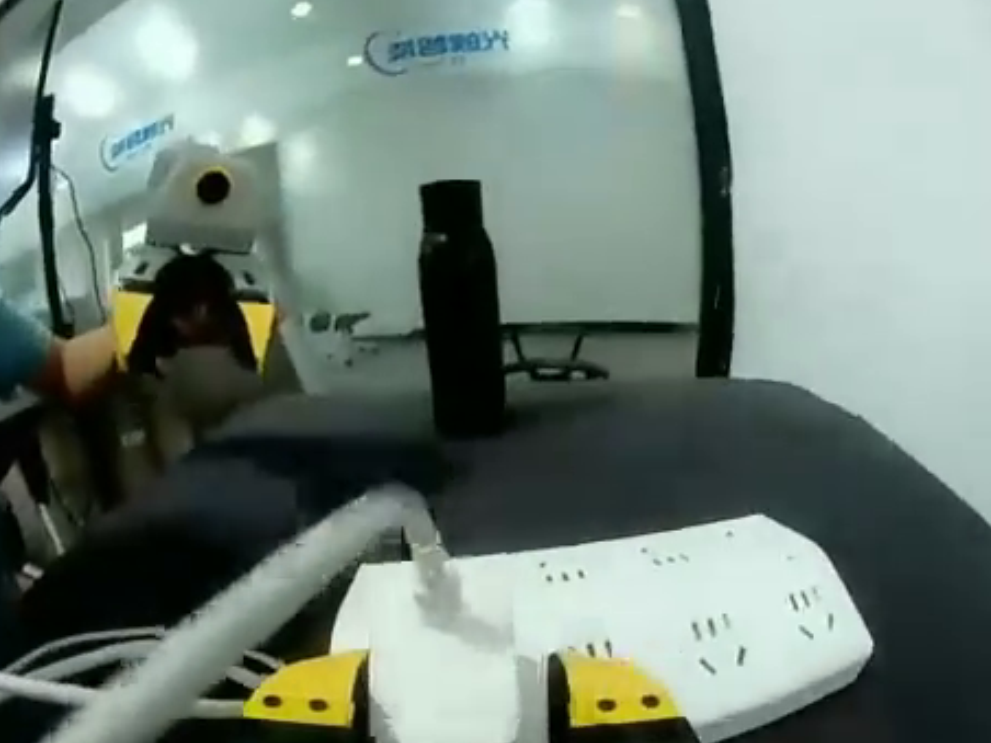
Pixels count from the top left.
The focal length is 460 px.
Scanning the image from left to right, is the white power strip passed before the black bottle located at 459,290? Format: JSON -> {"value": "no"}
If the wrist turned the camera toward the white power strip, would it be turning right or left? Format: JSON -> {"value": "right"}
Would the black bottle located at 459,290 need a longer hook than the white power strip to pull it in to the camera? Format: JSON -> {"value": "yes"}
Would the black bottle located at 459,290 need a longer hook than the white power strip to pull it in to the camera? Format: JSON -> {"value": "yes"}
